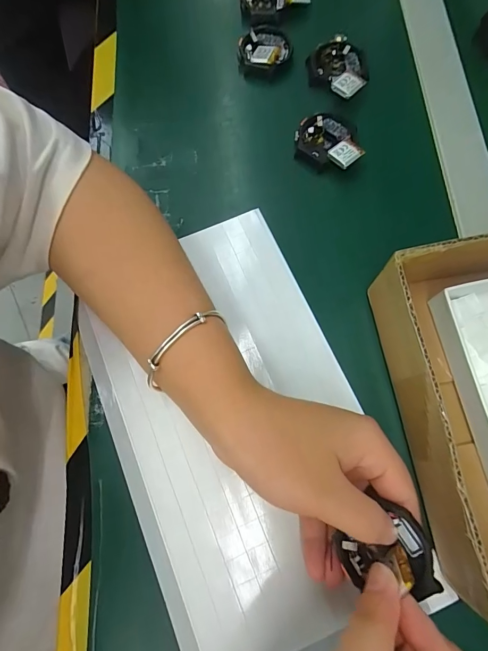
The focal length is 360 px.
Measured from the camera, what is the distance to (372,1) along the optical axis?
0.366 metres

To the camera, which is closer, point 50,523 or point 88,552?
point 88,552

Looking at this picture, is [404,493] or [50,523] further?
[50,523]

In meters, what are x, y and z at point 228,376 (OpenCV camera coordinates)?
(-0.009, 0.029, 0.202)

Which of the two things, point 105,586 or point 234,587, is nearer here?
point 234,587

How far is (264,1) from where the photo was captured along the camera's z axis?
349mm

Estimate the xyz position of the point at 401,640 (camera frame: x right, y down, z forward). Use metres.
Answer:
(0.076, 0.152, 0.172)

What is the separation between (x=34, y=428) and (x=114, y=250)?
0.568 feet

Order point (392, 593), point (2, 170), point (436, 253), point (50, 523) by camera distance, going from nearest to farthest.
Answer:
1. point (392, 593)
2. point (2, 170)
3. point (436, 253)
4. point (50, 523)

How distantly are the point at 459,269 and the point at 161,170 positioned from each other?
0.250m

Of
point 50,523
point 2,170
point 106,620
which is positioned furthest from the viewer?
point 50,523

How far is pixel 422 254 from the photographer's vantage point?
21.9 cm

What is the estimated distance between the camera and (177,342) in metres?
0.202

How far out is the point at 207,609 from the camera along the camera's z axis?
8.74 inches

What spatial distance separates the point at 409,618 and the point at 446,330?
170 mm

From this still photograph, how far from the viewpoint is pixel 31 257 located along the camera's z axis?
0.750 ft

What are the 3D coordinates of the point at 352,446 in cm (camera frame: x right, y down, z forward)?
(5.7, 6.4, 18.7)

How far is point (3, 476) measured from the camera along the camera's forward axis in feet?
0.777

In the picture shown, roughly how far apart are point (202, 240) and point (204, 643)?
0.274m

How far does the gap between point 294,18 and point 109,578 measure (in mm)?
521

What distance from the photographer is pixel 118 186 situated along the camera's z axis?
22.5 centimetres

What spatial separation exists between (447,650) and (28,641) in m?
0.284

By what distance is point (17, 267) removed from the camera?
0.232 metres
